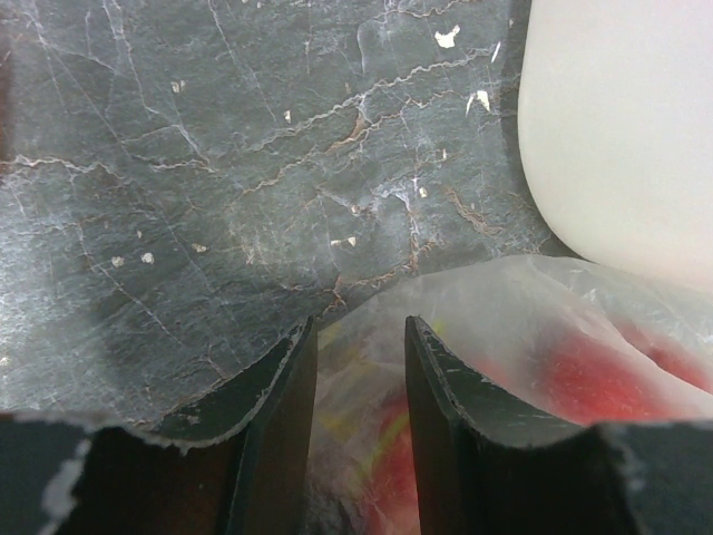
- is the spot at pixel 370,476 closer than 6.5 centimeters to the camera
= nope
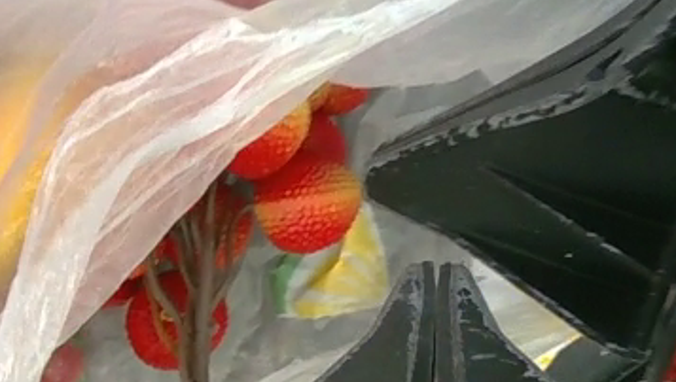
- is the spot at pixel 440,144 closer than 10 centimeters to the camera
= nope
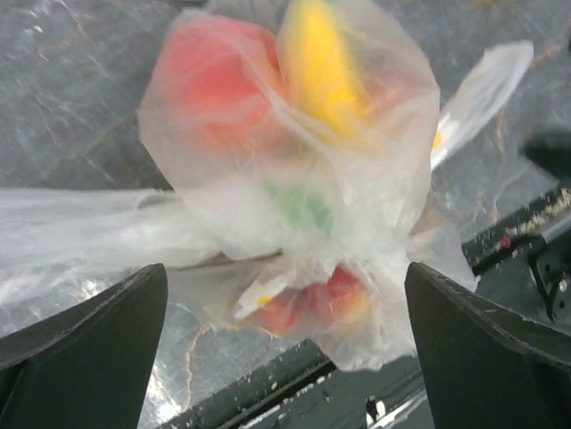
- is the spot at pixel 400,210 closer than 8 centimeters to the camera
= nope
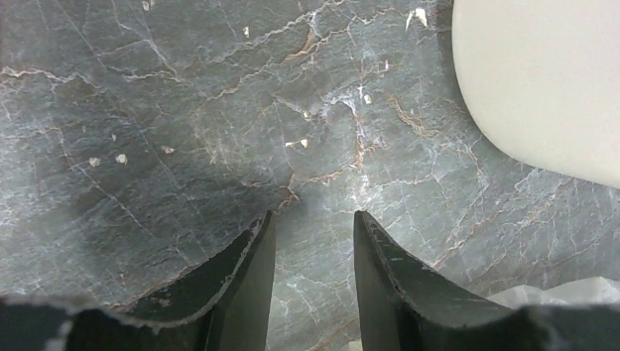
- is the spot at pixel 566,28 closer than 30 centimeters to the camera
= yep
